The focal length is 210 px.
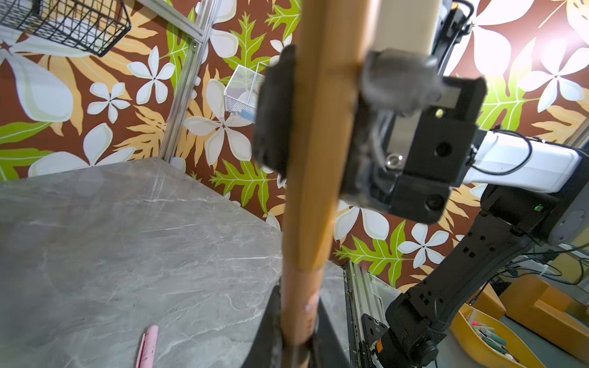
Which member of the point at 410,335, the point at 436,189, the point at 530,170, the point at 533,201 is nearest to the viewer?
the point at 436,189

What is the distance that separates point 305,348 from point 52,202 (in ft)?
1.787

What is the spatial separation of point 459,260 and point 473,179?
19.7 centimetres

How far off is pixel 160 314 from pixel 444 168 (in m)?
0.396

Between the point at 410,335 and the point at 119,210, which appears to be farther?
the point at 119,210

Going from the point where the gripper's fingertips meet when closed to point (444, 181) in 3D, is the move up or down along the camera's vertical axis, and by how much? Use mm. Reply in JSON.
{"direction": "up", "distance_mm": 51}

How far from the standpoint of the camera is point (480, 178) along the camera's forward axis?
0.723 ft

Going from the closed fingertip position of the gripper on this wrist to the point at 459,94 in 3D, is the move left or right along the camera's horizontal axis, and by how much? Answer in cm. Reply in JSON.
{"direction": "right", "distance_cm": 8.0}

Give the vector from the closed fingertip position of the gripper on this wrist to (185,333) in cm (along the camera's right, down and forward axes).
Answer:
(-15.9, 15.9, 21.2)

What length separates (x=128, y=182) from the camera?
0.518 meters

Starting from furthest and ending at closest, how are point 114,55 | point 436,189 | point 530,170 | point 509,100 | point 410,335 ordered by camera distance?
1. point 509,100
2. point 114,55
3. point 410,335
4. point 530,170
5. point 436,189

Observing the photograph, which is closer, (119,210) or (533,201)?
(533,201)

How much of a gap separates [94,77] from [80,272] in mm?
364

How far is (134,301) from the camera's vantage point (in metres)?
0.309

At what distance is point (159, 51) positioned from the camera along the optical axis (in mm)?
536

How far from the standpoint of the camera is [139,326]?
0.941ft

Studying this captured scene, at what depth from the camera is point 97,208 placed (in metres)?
0.411

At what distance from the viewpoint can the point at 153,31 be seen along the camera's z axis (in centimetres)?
49.5

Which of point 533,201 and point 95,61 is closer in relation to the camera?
point 533,201

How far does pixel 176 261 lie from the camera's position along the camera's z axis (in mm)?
399

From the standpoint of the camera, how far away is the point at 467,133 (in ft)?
0.309

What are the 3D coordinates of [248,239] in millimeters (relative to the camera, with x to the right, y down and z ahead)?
(-121, 146, 556)

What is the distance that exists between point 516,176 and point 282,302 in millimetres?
315

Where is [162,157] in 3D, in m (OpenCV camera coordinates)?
(-0.454, -0.077, 0.715)

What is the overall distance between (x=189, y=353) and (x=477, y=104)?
0.396 m

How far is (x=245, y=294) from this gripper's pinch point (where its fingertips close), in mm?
367

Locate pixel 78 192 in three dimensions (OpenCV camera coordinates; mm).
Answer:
(-441, 21, 423)
